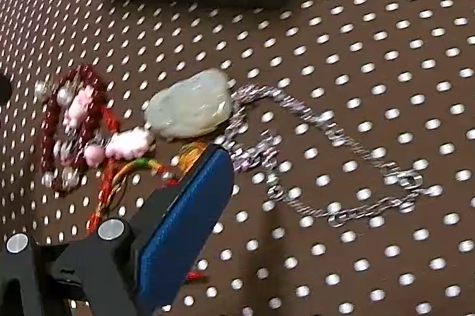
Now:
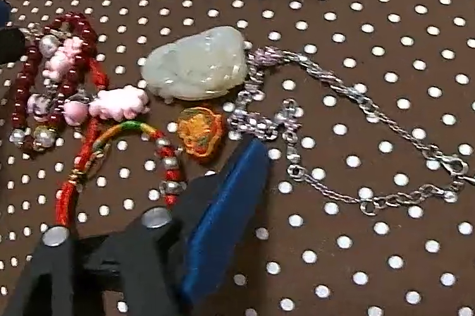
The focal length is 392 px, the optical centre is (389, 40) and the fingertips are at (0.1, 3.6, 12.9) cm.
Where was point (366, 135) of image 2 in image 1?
[332, 157]
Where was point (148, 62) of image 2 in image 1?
[150, 106]
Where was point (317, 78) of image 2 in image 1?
[289, 110]
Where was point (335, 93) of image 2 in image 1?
[305, 122]
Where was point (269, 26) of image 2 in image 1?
[248, 64]
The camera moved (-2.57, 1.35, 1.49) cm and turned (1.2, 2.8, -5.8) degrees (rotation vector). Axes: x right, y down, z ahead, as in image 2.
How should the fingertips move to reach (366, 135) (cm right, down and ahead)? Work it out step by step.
Match in image 1: (332, 157)
Lens distortion: small
Without the rotation = (332, 157) rotated by (-1.2, -2.8, 5.8) degrees = (300, 160)
Shift in x = 300 - 366 = -66 px
Pixels from centre = 300 - 389 = -89 px
Depth = (focal length · move right - pixels from centre · move ahead) / shift = (392 · (-2.57) - (-89) · 1.49) / (-66) = (-1007.44 - (-132.61)) / (-66) = -874.83 / (-66) = 13.3 cm
Right of the camera = (x - centre x) · depth / focal length = (366 - 389) · 13.3 / 392 = -0.8 cm
Down from the camera = (y - centre y) · depth / focal length = (135 - 40) · 13.3 / 392 = 3.2 cm
From the fingertips = (right, down, depth) - fingertips = (-0.8, 3.2, 13.3) - (0.1, 3.6, 12.9) = (-0.9, -0.4, 0.4) cm
If I closed now, would that point be between the fingertips? yes
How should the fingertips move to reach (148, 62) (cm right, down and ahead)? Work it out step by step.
Match in image 1: (150, 106)
Lens distortion: too large to triangulate
Estimated depth ≈ 13.5 cm
Right of the camera ≈ -9.6 cm
Down from the camera ≈ 0.9 cm
From the fingertips = (right, down, depth) - fingertips = (-9.6, 0.9, 13.5) - (0.1, 3.6, 12.9) = (-9.7, -2.7, 0.6) cm
If I closed now, would that point be between the fingertips? no
